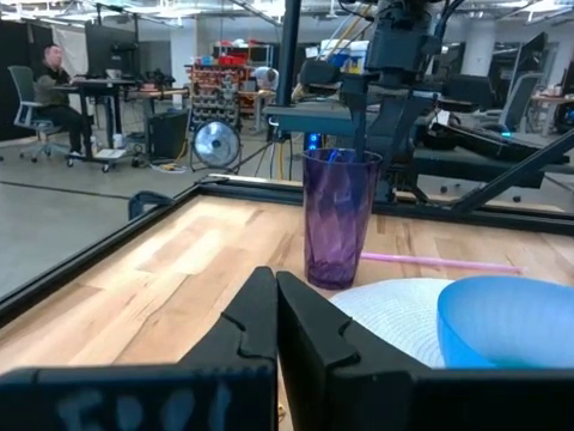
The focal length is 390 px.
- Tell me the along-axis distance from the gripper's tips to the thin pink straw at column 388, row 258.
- About 26.9 cm.
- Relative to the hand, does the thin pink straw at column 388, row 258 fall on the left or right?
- Right.
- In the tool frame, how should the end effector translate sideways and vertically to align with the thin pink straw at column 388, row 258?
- Right 13.9 cm, then down 12.0 cm.
